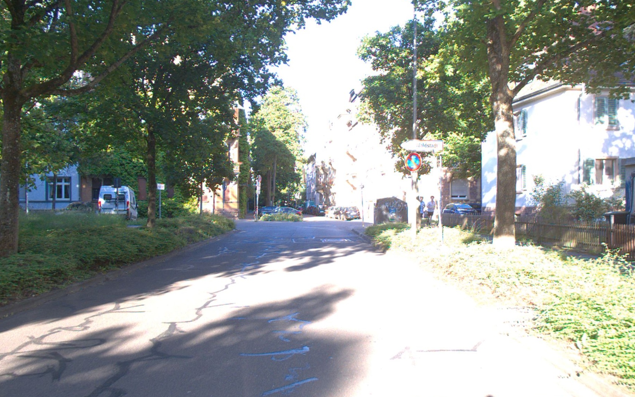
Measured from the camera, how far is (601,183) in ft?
103

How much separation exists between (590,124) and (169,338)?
26682 millimetres

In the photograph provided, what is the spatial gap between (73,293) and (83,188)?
4745 centimetres

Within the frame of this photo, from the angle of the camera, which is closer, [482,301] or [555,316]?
[555,316]

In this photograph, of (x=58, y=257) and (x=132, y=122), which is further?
(x=132, y=122)

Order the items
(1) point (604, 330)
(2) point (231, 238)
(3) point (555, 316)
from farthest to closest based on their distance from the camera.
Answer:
(2) point (231, 238) > (3) point (555, 316) > (1) point (604, 330)

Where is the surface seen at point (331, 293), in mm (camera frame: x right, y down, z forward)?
(257, 1631, 10857)

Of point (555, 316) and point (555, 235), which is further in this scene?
point (555, 235)

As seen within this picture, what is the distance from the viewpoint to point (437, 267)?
1399 cm

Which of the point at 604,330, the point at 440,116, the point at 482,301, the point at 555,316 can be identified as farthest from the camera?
the point at 440,116

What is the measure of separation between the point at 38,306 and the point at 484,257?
842 cm

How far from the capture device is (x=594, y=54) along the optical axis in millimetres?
12637

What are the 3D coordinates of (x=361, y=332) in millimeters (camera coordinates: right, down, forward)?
(546, 1590, 7485)

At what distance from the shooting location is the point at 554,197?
80.6 feet

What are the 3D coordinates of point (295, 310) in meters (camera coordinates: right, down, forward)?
(-0.33, 1.61, 9.05)

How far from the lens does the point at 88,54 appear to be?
1182 centimetres

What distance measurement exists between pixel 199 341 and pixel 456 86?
18185mm

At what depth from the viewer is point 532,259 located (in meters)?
11.2

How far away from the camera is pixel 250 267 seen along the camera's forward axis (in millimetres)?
15315

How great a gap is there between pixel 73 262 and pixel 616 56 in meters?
12.2

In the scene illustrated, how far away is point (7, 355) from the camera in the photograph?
648 centimetres

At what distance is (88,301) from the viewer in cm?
1035

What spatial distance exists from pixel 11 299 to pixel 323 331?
17.5ft
